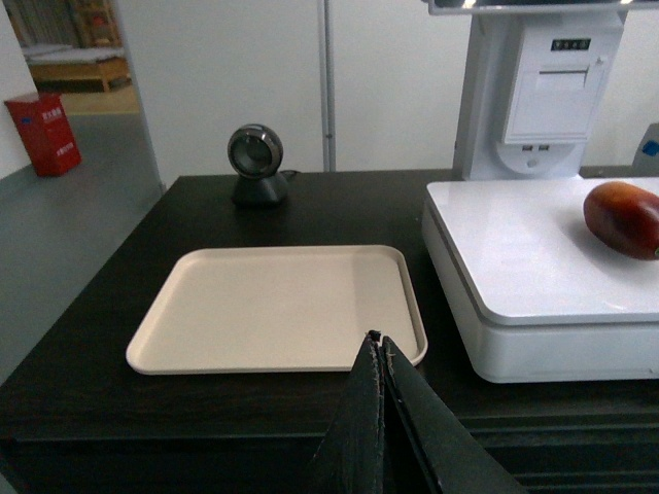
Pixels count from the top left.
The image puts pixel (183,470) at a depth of 37.8 centimeters.
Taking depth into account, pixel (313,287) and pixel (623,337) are 31.7 centimeters apart.
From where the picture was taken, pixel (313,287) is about 51.1 centimeters away.
